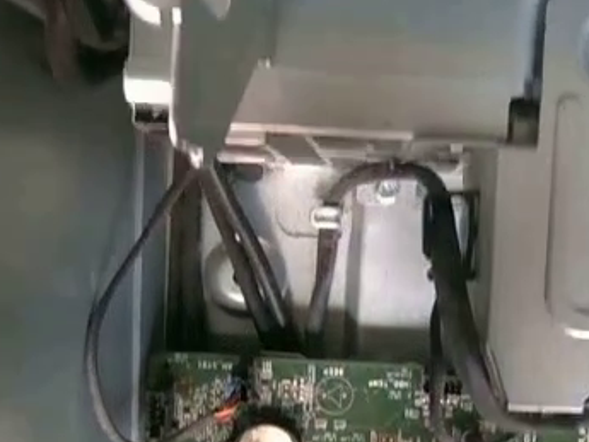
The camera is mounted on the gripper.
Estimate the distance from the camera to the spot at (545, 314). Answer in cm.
Approximately 12.9 cm

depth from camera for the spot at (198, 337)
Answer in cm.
Approximately 23.8 cm

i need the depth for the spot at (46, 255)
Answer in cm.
Approximately 16.0 cm

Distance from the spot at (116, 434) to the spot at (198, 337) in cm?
Approximately 5.6 cm

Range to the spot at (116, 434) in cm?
Approximately 18.7 cm

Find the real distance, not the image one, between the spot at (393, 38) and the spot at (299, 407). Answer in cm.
Approximately 13.0 cm

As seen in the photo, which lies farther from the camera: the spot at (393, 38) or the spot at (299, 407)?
The spot at (299, 407)

